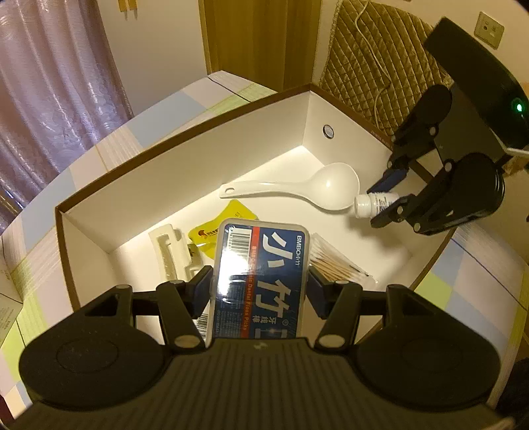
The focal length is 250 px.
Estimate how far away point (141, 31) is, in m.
0.579
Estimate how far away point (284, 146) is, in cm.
35.8
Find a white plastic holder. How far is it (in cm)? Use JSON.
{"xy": [168, 251], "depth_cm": 26.4}
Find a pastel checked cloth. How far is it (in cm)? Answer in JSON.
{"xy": [99, 146], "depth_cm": 40.4}
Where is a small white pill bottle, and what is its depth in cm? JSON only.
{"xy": [372, 203], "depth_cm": 22.3}
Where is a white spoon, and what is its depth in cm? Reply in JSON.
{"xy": [297, 190], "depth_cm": 32.1}
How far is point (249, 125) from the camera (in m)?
0.282
